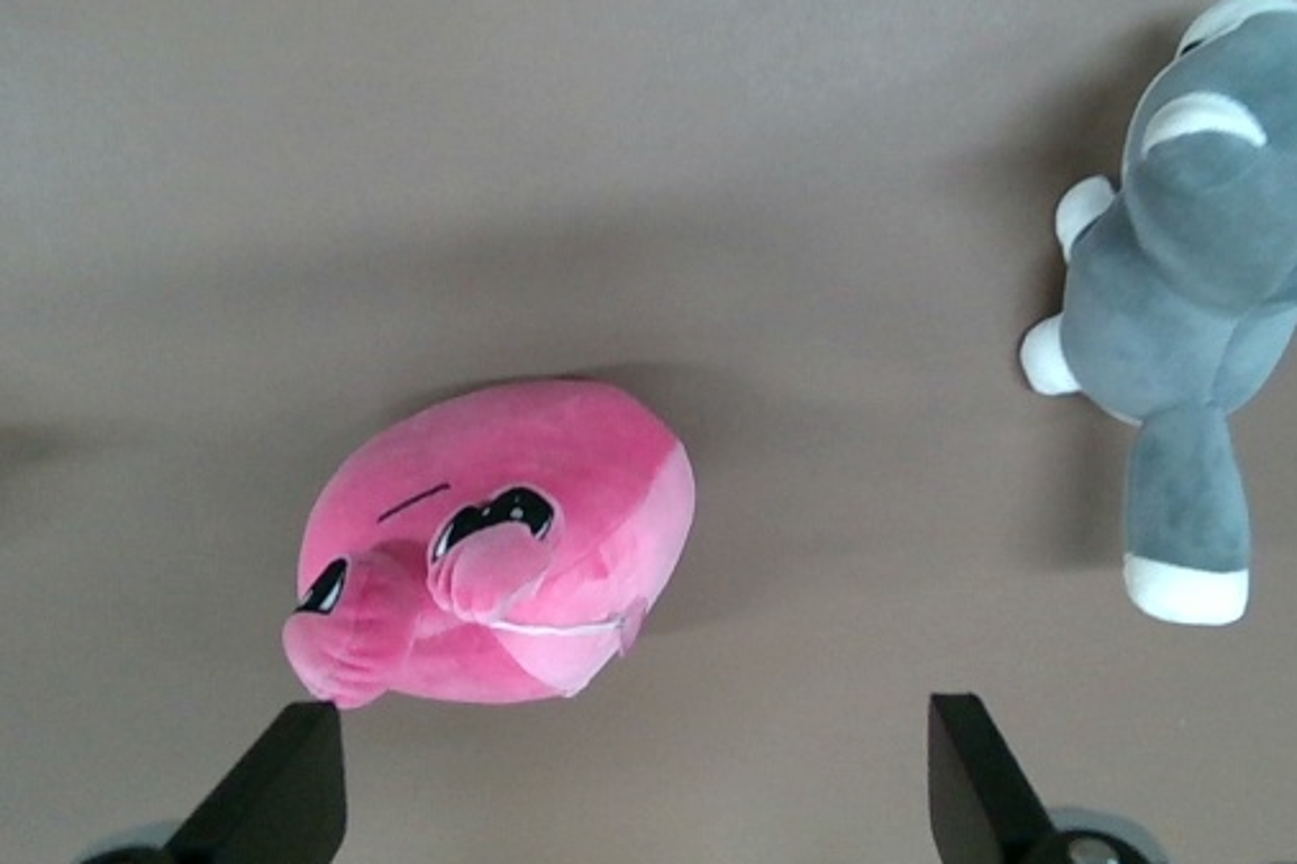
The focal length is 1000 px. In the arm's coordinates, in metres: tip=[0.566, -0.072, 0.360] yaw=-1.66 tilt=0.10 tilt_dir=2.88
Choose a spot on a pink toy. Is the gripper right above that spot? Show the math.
Pink toy: pixel (488, 552)
Going straight down, the gripper lands at: (687, 320)
Offset right in the picture ≈ -0.065 m
Offset up in the picture ≈ -0.047 m
Picture right, in the arm's axes = (cos(yaw), sin(yaw)) = (cos(-1.66), sin(-1.66)) = (-0.089, -0.996)
Picture up, in the arm's axes = (-sin(yaw), cos(yaw)) = (0.996, -0.089)
Move = offset right * picture right + offset up * picture up = -0.065 * (-0.089, -0.996) + (-0.047) * (0.996, -0.089) = (-0.041, 0.069) m
Goal = tip + move = (0.566, -0.072) + (-0.041, 0.069) = (0.525, -0.003) m
Length of the move = sqrt((-0.041)^2 + 0.069^2) = 0.080 m
Lined up (within 0.02 m)? 0.080 >= 0.02, so no
